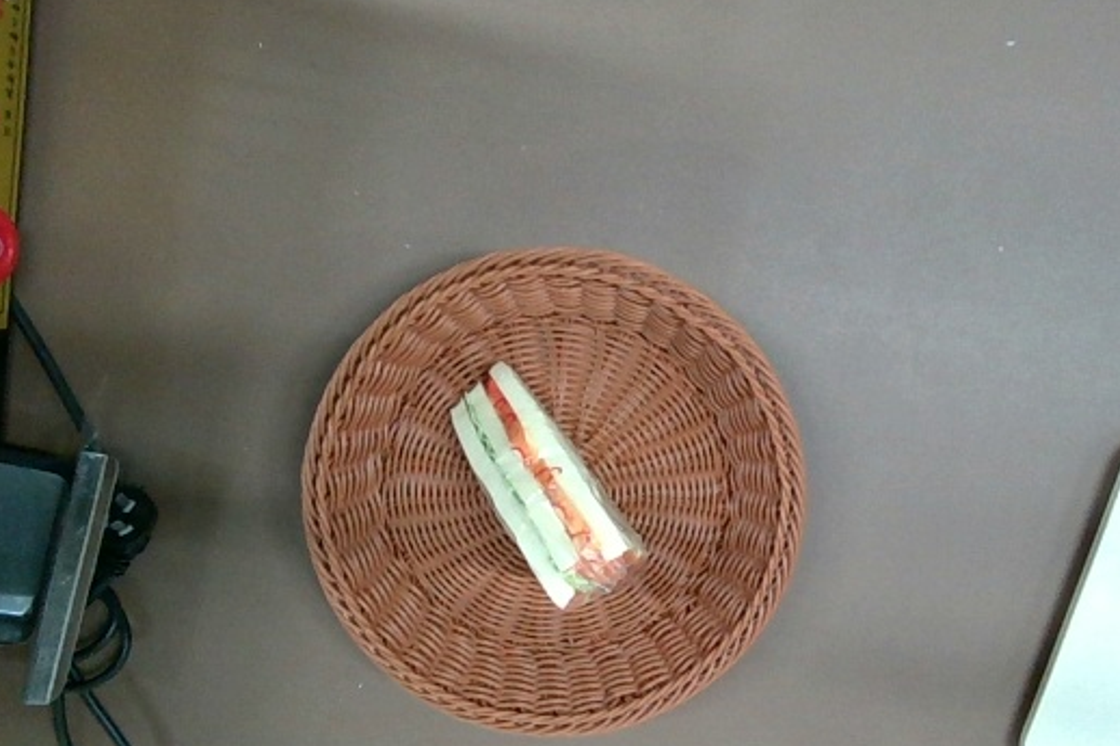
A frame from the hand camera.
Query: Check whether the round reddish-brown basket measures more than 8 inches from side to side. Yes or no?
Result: yes
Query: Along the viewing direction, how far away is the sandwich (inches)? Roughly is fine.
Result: about 18 inches
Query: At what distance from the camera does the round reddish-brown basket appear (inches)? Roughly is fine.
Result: about 21 inches
